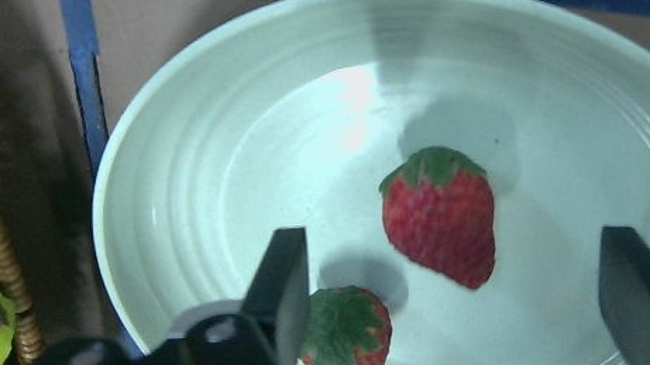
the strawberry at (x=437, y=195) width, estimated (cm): 3.0
